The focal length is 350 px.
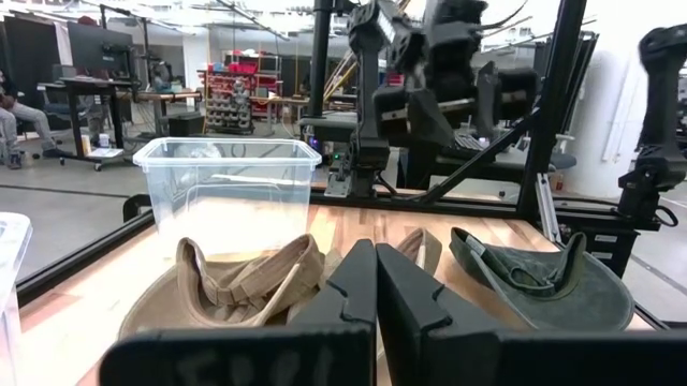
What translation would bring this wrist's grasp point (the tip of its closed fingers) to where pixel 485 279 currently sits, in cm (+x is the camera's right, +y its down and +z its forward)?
(17.6, 9.2, 35.4)

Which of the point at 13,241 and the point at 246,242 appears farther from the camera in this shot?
the point at 246,242

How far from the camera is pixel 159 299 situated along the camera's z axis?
0.337 metres

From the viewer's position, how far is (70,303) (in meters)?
0.387

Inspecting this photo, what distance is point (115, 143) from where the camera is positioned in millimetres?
3942

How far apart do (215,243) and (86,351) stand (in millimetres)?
212

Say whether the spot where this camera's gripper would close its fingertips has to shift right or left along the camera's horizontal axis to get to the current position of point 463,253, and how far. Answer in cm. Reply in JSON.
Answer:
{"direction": "right", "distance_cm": 15.9}

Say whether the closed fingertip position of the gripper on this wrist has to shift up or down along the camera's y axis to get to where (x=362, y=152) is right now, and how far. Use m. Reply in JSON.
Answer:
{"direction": "up", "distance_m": 0.108}

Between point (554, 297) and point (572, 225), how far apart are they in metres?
0.415

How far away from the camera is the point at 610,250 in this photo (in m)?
0.827

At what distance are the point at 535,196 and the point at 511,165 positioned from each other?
0.102 m

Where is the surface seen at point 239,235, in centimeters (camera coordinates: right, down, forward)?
(-16.0, 5.8, 52.0)

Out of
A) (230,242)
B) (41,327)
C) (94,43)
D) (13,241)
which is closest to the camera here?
(13,241)

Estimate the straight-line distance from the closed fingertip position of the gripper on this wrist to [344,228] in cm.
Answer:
53.8

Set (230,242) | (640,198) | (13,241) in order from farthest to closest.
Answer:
(640,198)
(230,242)
(13,241)

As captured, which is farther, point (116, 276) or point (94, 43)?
point (94, 43)

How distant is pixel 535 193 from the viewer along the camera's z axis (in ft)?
2.443

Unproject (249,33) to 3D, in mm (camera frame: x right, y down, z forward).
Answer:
(-1293, -2175, 4609)

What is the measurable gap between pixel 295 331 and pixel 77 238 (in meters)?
2.741

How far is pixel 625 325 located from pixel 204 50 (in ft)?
17.285

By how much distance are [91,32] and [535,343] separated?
4765mm

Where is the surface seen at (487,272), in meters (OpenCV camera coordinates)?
(0.183, 0.099, 0.449)

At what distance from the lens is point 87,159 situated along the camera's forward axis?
11.651 ft

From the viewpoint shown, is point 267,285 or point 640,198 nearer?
point 267,285

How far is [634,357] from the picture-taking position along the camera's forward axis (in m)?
0.037

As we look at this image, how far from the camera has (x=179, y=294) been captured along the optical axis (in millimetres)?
345

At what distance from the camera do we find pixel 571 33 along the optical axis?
634 millimetres
